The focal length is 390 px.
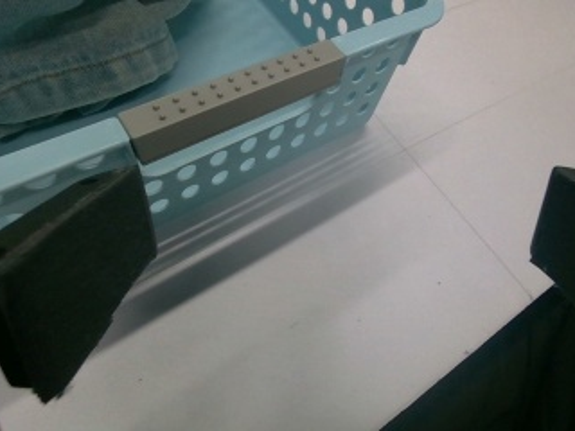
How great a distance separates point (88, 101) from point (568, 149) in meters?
0.285

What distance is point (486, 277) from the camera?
0.194 meters

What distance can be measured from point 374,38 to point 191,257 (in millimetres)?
123

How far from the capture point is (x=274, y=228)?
0.642ft

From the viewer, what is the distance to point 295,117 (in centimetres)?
17.4

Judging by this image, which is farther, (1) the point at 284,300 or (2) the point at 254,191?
(2) the point at 254,191

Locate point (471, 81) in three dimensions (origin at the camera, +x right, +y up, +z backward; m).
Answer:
(0.129, 0.094, -0.264)

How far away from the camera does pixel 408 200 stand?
0.695 ft

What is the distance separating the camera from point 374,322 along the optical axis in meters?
0.178

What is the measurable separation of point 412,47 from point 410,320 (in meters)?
0.130

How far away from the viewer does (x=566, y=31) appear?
307 millimetres

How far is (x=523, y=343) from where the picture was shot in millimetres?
180

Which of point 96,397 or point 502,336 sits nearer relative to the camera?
point 96,397

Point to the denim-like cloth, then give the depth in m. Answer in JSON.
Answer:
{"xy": [51, 61], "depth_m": 0.178}

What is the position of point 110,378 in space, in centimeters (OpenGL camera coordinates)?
(-7.0, -6.4, -15.8)

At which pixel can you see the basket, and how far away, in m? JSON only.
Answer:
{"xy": [293, 153], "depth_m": 0.206}

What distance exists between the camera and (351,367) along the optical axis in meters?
0.168

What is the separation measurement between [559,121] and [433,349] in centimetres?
19.2

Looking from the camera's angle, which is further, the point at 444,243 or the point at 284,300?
the point at 444,243
